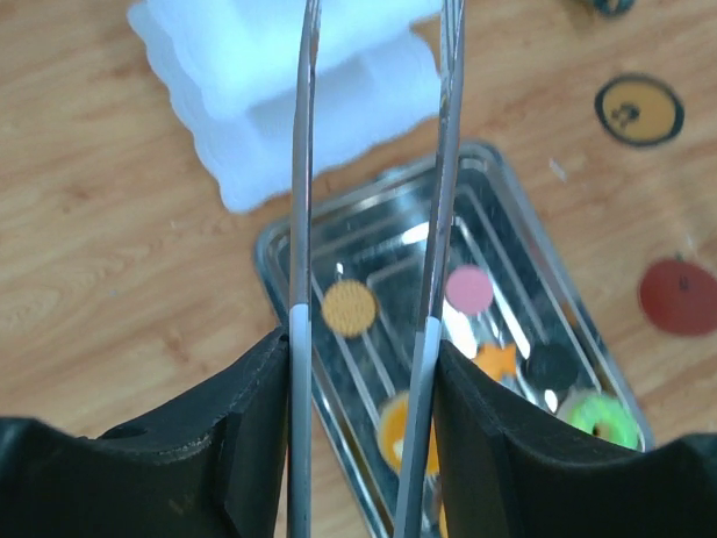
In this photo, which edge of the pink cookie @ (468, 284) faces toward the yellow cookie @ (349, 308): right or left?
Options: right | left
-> left
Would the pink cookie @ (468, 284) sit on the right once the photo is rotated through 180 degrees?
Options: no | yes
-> no
